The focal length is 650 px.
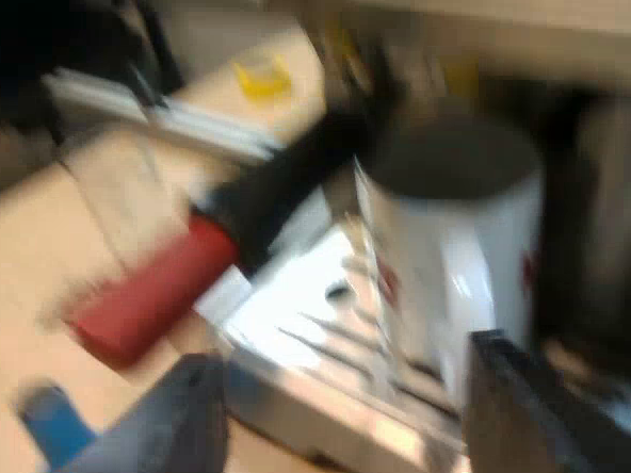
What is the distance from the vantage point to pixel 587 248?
12.12 inches

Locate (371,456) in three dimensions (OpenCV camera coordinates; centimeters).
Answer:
(2.7, 10.6, 31.2)

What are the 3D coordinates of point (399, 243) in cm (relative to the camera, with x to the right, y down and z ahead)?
(3.6, 0.3, 28.0)

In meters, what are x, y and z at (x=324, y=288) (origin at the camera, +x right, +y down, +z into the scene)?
(0.005, 0.031, 0.387)

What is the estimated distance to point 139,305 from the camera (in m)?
0.179

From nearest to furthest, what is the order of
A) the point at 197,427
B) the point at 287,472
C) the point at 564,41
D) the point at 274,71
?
1. the point at 197,427
2. the point at 564,41
3. the point at 287,472
4. the point at 274,71

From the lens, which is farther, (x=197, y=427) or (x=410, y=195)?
(x=410, y=195)

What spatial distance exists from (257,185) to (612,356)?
0.686ft

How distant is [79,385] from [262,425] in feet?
0.482

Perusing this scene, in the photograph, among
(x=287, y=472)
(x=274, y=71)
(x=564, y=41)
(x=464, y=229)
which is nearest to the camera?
(x=564, y=41)

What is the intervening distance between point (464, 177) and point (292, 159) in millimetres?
83

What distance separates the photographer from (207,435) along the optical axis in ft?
0.361

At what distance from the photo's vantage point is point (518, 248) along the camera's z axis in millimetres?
274

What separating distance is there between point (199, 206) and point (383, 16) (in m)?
0.081

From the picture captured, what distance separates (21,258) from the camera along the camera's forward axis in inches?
22.21

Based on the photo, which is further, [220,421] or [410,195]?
[410,195]

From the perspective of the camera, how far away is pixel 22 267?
0.552 m

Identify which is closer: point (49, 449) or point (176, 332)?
point (176, 332)

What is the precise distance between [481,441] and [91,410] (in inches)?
13.87

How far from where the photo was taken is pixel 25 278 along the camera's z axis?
0.541 meters

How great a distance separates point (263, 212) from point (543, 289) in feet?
0.633

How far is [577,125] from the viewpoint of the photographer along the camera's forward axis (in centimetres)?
26.7

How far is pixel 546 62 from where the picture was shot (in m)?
0.178
